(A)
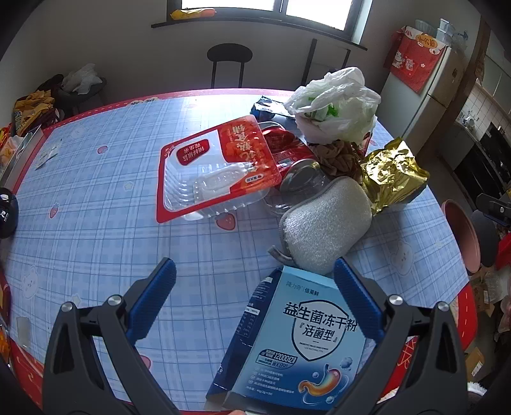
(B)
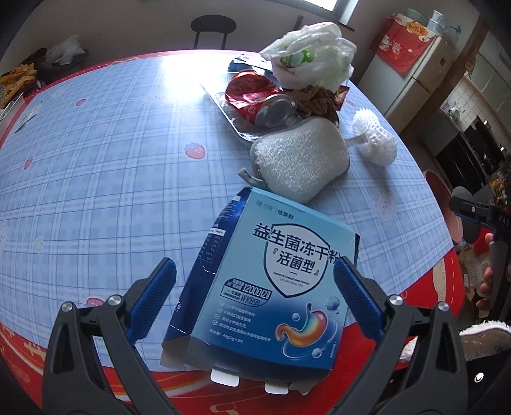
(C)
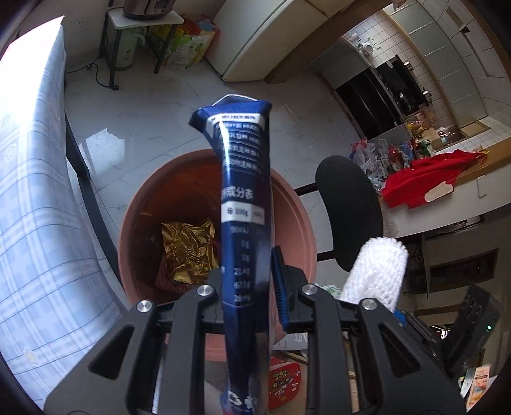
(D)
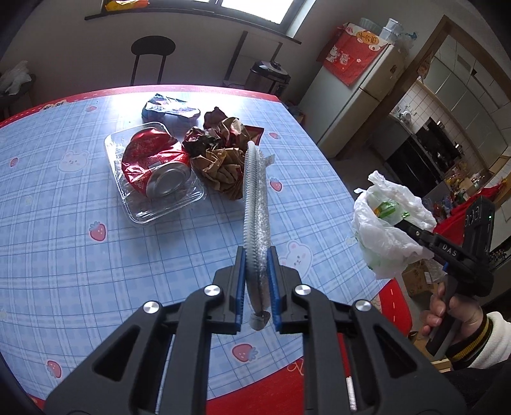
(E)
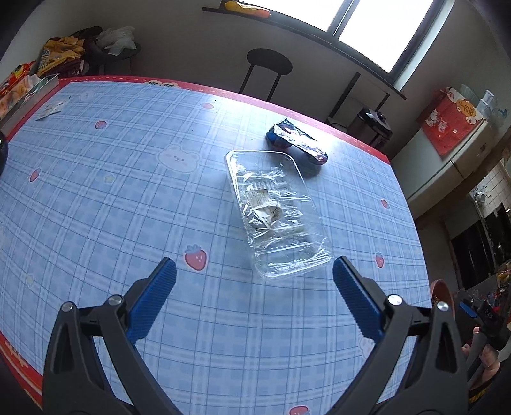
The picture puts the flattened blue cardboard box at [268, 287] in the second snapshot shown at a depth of 5.4 inches.
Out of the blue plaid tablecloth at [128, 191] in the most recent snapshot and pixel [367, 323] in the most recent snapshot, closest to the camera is pixel [367, 323] in the most recent snapshot.
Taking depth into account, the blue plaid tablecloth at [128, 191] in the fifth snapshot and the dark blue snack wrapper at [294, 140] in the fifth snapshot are 11.6 inches apart.
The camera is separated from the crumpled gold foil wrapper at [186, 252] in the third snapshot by 14.8 inches.
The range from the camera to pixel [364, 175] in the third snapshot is 13.8 inches.
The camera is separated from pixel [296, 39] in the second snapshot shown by 8.5 inches.
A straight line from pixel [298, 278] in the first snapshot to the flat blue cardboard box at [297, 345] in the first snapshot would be 2.7 inches long.
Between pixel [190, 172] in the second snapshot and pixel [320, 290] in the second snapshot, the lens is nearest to pixel [320, 290] in the second snapshot.
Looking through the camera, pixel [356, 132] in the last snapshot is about 43.5 inches away.
